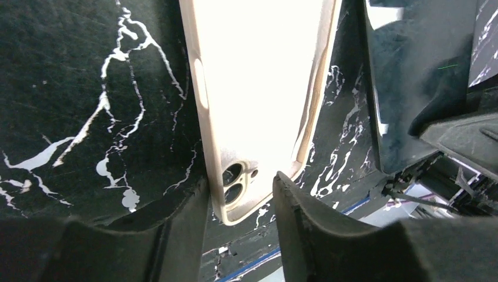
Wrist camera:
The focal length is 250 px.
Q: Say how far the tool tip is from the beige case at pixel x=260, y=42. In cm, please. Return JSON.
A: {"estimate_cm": 7.3}
